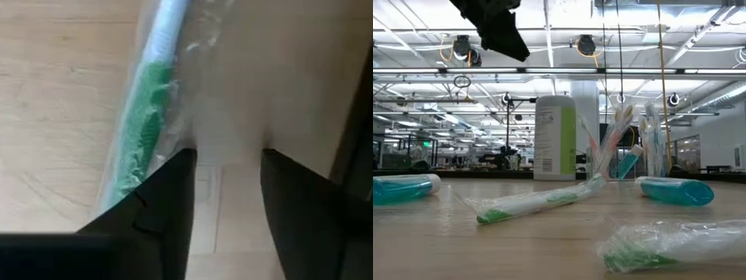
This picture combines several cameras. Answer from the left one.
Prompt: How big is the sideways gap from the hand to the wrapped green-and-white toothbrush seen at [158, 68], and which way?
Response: Something like 18 mm left.

